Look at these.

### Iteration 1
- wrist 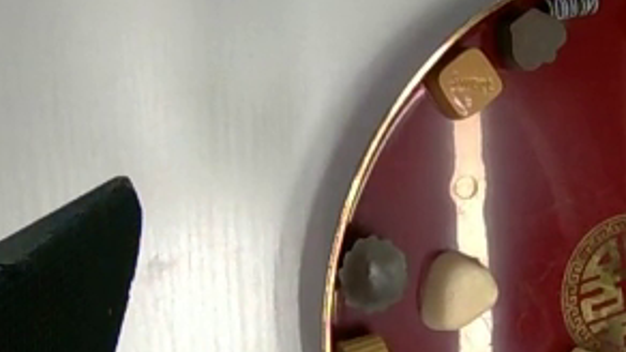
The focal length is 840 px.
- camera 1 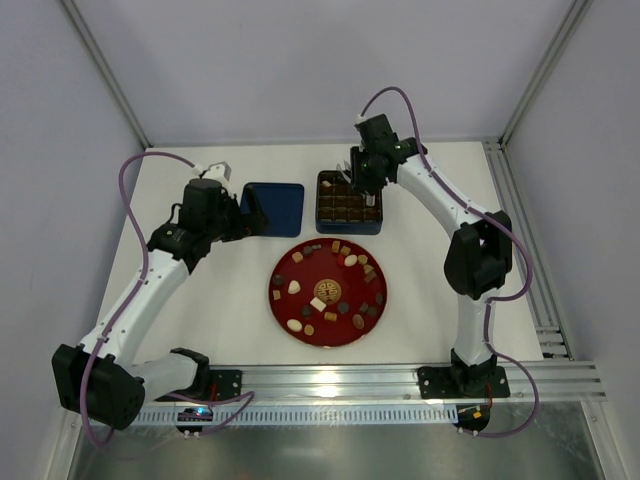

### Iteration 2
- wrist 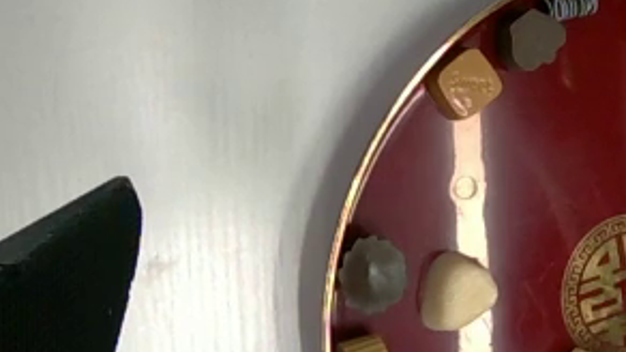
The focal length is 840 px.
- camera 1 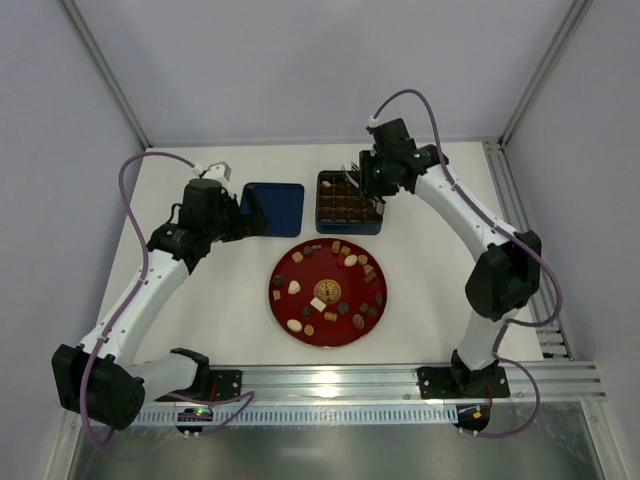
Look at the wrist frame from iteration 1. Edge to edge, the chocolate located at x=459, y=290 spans 0.03 m.
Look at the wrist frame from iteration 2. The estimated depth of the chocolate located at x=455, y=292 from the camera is 0.34 m.
